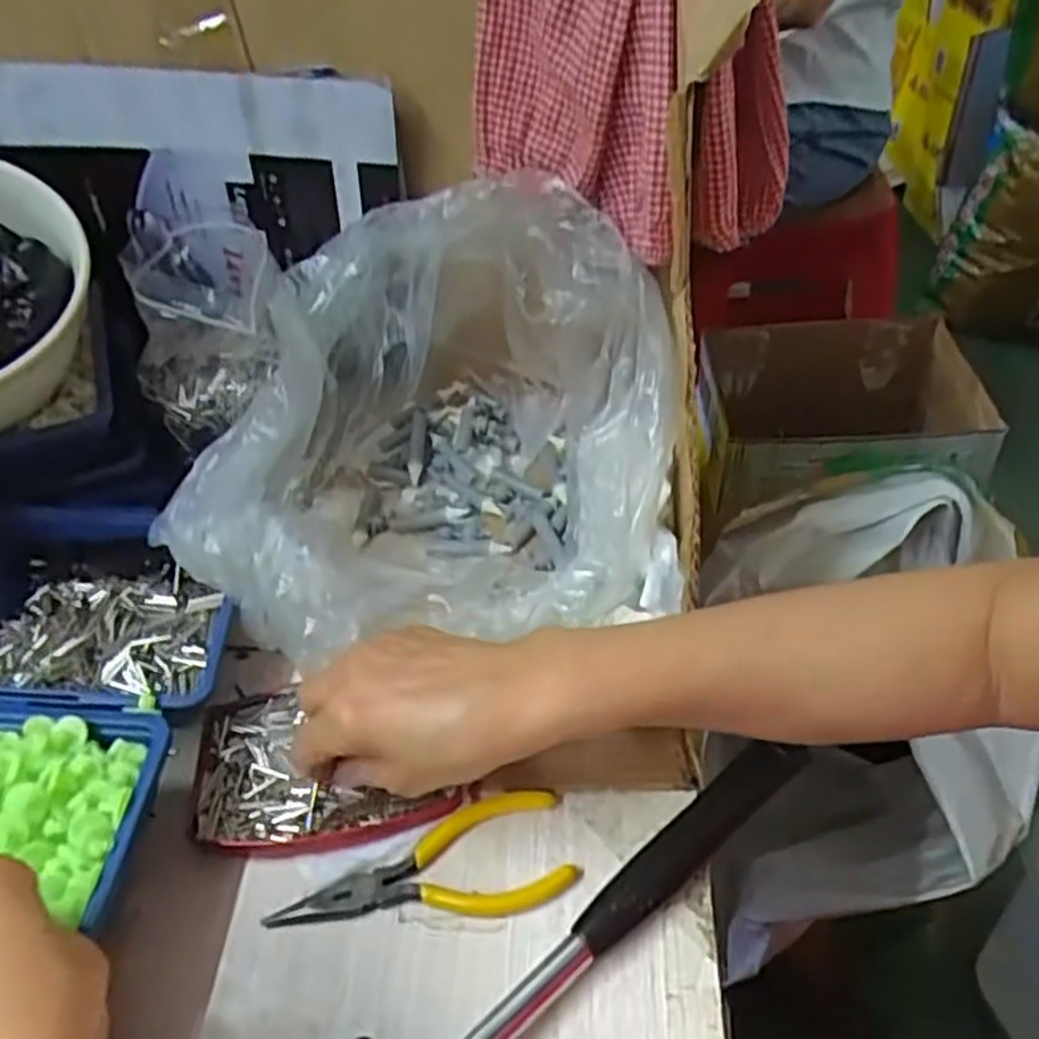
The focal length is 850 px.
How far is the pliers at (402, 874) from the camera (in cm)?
35.9
